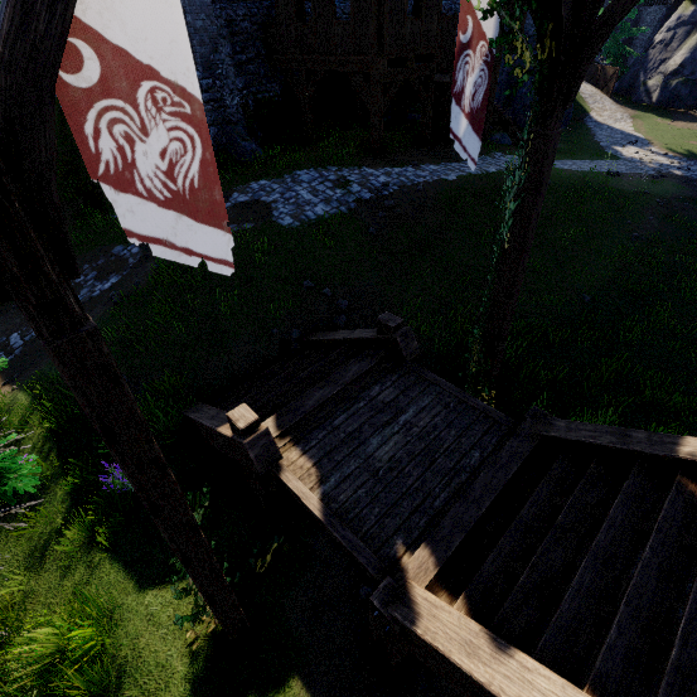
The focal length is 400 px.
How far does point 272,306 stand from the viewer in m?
9.49

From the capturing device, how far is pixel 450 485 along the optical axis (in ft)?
17.2

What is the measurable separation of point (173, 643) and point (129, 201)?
5082mm

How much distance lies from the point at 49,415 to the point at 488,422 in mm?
7944

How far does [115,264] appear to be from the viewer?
1184 cm

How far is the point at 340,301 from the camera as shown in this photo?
10.0 metres

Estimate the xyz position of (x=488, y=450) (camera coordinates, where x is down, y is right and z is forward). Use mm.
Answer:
(1382, 1914, 5635)

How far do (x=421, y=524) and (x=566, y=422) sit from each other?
7.95 ft

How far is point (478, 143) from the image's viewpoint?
5.06 m

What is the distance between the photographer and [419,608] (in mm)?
3961

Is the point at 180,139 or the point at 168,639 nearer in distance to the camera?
the point at 180,139

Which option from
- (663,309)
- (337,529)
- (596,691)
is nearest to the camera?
(596,691)

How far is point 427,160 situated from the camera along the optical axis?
15226mm

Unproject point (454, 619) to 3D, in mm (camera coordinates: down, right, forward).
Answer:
(2403, 941, 3732)

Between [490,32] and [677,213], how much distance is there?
17.7 metres

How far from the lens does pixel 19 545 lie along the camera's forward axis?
6388 mm

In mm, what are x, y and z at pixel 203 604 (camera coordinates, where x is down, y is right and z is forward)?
(2919, -1665, 4742)

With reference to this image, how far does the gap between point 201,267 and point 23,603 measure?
22.5 ft

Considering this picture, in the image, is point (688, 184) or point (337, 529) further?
point (688, 184)

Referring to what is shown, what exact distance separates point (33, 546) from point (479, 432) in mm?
7041

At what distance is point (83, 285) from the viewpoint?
38.0 ft

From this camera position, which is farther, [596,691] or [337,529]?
[337,529]

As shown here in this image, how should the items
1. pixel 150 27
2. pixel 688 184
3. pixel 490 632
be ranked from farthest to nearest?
pixel 688 184
pixel 490 632
pixel 150 27
